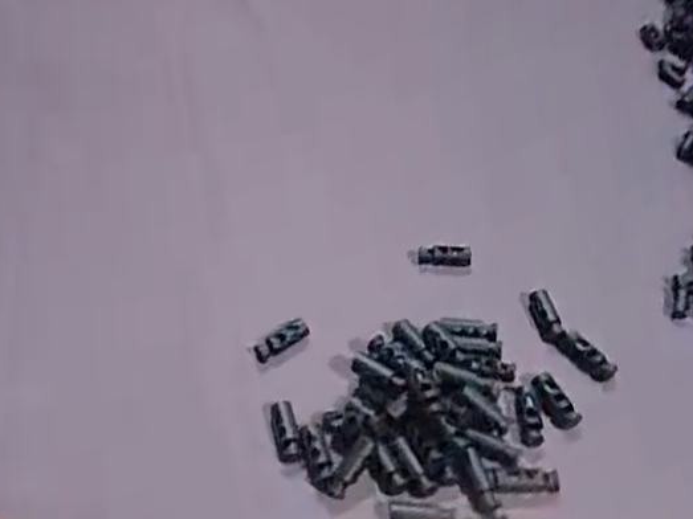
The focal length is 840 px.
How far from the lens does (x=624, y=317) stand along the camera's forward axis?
0.580m

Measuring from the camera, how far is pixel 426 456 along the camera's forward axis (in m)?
0.321

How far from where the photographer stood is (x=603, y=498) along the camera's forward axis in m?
0.625

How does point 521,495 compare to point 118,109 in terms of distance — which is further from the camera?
point 118,109

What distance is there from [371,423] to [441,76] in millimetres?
637

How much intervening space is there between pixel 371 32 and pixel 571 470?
19.18 inches

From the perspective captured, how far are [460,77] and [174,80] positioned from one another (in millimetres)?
301

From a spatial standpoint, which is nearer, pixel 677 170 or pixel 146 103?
pixel 677 170

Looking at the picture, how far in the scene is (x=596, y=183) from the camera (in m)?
0.518

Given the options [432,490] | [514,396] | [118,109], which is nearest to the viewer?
[432,490]

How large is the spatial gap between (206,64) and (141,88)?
7.0 cm

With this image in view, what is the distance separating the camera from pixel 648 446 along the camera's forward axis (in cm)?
62.2

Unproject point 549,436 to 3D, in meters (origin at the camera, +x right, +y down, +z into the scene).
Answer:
(0.150, 0.131, 0.618)

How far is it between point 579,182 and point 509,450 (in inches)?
9.43

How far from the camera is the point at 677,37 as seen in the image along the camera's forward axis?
51.0 cm

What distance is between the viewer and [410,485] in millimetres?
319

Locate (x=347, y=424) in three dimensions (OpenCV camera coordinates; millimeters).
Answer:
(1, 66, 335)

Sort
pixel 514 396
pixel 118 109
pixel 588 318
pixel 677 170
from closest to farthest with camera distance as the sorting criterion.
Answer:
pixel 514 396 → pixel 677 170 → pixel 588 318 → pixel 118 109

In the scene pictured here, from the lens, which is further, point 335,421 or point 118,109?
point 118,109

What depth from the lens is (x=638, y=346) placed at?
1.963ft

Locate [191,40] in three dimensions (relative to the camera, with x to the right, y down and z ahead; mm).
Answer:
(-141, -199, 765)

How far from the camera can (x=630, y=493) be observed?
62.7 cm

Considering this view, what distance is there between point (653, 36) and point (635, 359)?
228 mm
